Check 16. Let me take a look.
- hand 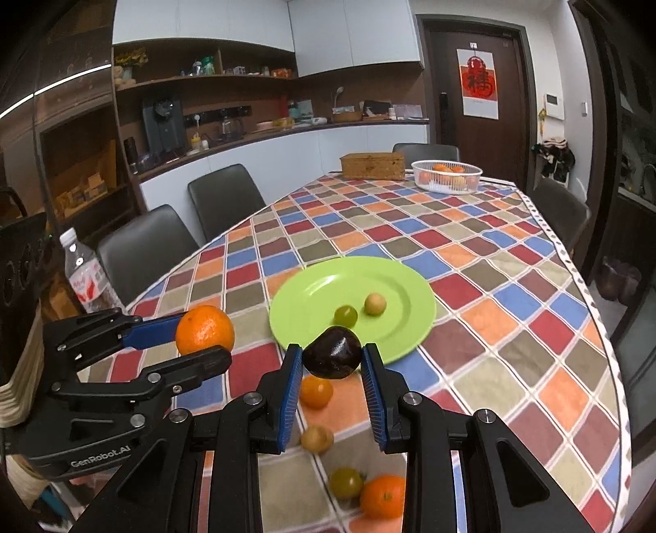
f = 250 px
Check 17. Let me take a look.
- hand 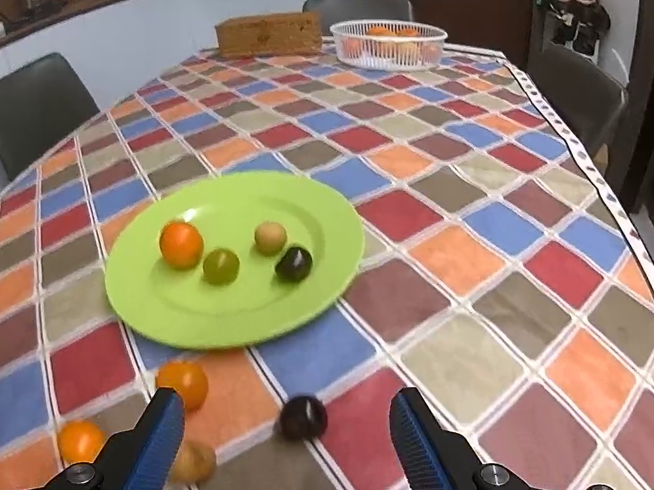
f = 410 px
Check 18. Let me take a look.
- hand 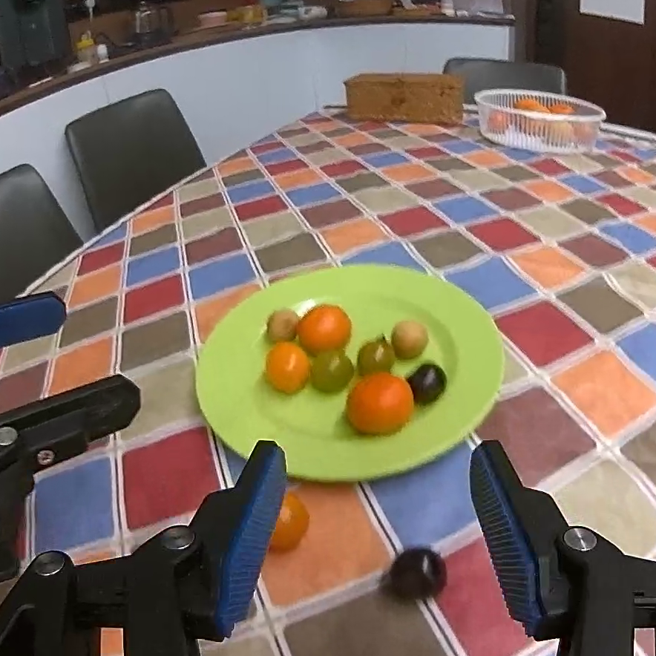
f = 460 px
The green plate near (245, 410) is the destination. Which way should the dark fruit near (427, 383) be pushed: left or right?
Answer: left
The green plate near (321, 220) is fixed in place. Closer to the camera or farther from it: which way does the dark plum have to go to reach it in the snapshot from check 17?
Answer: farther
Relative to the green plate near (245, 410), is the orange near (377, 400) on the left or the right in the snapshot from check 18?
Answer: right
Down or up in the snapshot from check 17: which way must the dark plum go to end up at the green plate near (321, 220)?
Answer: up
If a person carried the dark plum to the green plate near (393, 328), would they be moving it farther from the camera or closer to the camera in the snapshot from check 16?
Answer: farther
